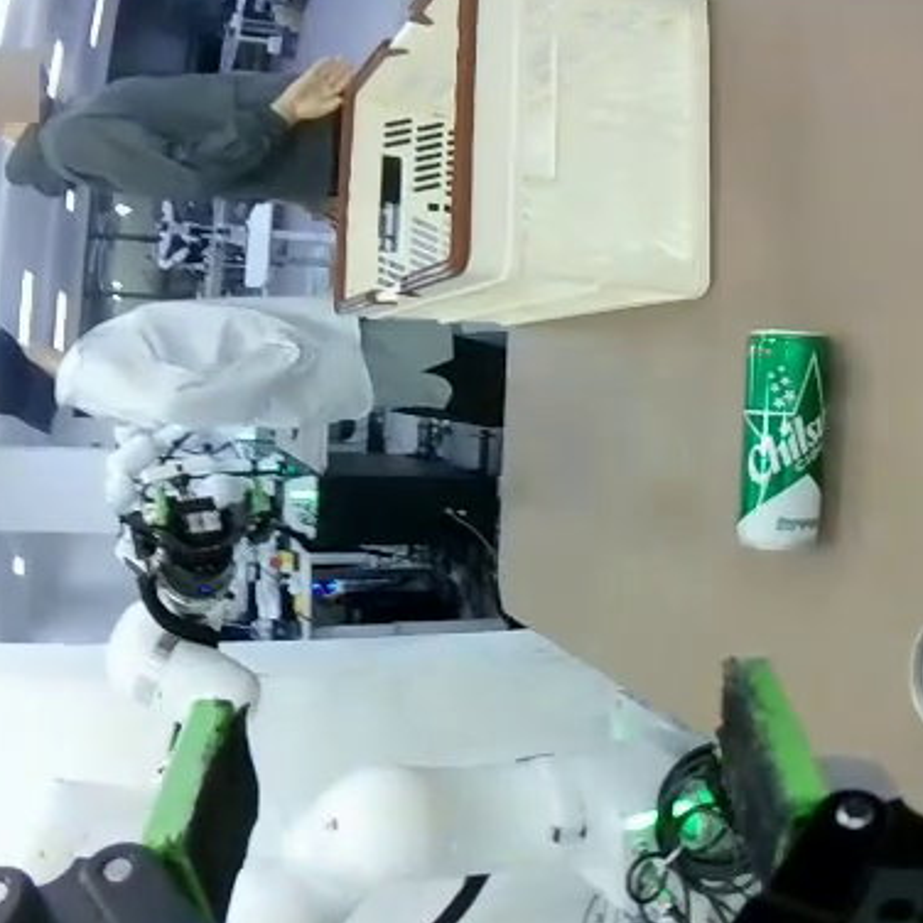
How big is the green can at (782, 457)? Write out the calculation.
Actual size ≈ 13.1 cm
Edges: (777, 547), (790, 331)
Size in pixels = √((790 - 777)² + (547 - 331)²) = 216 px
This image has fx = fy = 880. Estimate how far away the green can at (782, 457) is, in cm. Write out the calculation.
Distance from the camera = focal length · actual size / size in pixels = 880 · 13.1 / 216 = 53.4 cm
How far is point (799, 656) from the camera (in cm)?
55.0
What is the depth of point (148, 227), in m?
5.505
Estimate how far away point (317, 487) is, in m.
2.952
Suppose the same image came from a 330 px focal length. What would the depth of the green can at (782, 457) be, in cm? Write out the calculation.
Distance from the camera = focal length · actual size / size in pixels = 330 · 13.1 / 216 = 20.0 cm
